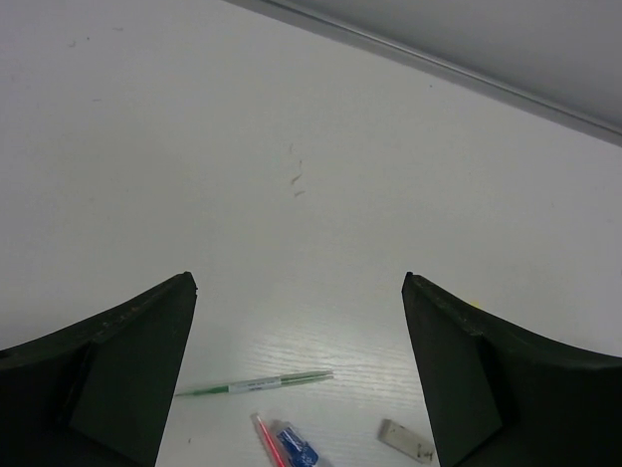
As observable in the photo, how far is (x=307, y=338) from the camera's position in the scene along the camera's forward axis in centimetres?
38.5

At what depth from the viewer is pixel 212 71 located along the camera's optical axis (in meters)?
0.45

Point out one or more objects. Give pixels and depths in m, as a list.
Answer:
- pen (257,384): 0.359 m

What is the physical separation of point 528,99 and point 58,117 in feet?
2.11

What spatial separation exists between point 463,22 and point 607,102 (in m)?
0.29

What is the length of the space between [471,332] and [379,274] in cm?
34.3

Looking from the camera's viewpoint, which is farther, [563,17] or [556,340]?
[563,17]

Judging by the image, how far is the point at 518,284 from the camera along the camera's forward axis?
0.47 metres

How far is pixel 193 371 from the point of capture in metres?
0.35

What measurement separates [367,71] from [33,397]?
0.53m

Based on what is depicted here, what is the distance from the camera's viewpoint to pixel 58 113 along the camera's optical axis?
0.39m

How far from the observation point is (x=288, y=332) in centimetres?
38.2

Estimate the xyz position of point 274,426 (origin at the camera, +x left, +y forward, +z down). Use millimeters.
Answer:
(33, 353, 176)

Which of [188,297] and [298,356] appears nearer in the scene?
[188,297]

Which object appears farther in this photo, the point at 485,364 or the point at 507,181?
the point at 507,181

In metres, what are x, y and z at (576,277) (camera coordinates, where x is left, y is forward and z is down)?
(-0.349, 0.504, 0.058)

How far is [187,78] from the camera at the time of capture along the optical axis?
441mm

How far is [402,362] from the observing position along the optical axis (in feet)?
1.33
